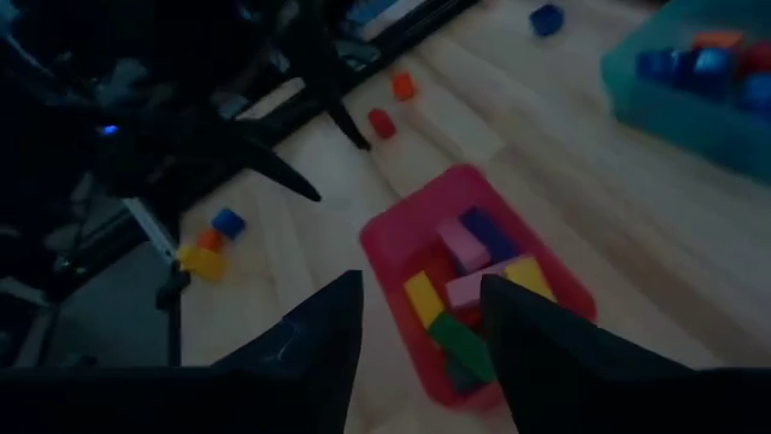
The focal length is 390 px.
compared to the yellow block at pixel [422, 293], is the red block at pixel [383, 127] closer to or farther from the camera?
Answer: farther
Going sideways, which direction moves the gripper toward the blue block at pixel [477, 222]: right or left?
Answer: right
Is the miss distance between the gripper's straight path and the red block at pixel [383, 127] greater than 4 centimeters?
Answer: no
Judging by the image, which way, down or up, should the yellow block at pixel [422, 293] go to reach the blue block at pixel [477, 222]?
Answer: up
